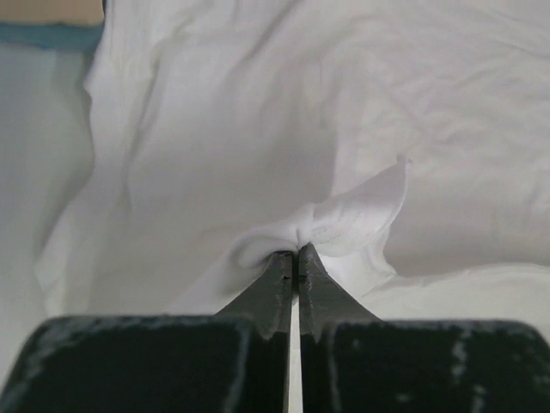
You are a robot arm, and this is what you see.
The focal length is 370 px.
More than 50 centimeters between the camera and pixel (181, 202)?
Nope.
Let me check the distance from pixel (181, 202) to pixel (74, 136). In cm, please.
8.5 centimeters.
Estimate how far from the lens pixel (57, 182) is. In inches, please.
10.4 inches.
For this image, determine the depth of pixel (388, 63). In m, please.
0.315 meters.
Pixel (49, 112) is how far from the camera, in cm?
26.4 centimeters.
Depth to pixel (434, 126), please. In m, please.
0.322 meters.
